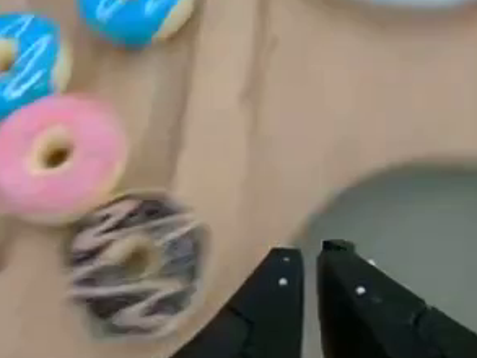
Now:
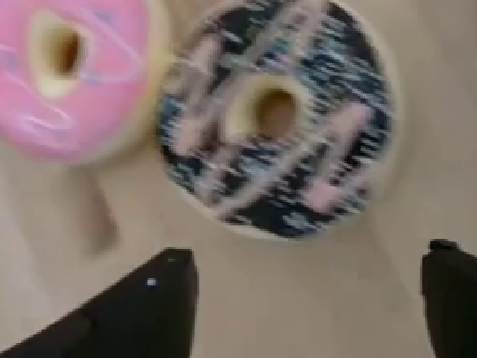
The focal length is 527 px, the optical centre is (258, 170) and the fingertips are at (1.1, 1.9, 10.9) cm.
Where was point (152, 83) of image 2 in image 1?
[87, 203]
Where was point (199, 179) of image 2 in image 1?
[76, 266]
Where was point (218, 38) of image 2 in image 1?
[137, 205]
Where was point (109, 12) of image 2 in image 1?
[94, 154]
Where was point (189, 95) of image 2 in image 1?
[103, 222]
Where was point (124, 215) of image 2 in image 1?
[16, 260]
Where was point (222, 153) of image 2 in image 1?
[97, 262]
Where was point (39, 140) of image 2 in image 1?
[5, 190]
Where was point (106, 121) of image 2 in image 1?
[50, 204]
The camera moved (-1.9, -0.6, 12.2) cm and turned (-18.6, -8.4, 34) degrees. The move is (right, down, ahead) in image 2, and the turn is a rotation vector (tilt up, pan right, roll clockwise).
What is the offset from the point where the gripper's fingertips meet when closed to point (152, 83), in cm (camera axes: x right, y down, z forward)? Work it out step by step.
In image 1: (87, 203)
Lens distortion: small, but the shift is too small to rely on once the turn is undone
Depth by eye ≈ 18.6 cm
Right of the camera = (x − centre x) × depth / focal length = (152 − 258) × 18.6 / 527 = -3.7 cm
Down from the camera = (y − centre y) × depth / focal length = (83 − 170) × 18.6 / 527 = -3.1 cm
From the fingertips = (right, down, depth) − fingertips = (-3.7, -3.1, 18.6) − (1.1, 1.9, 10.9) = (-4.8, -5.0, 7.7) cm
Between the fingers? no
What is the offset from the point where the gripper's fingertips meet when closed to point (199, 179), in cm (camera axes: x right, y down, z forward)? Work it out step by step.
In image 1: (76, 266)
Lens distortion: small, but the shift is too small to rely on once the turn is undone
Depth by eye ≈ 17.3 cm
Right of the camera = (x − centre x) × depth / focal length = (199 − 258) × 17.3 / 527 = -1.9 cm
Down from the camera = (y − centre y) × depth / focal length = (179 − 170) × 17.3 / 527 = 0.3 cm
From the fingertips = (right, down, depth) − fingertips = (-1.9, 0.3, 17.3) − (1.1, 1.9, 10.9) = (-3.0, -1.6, 6.4) cm
Between the fingers? no
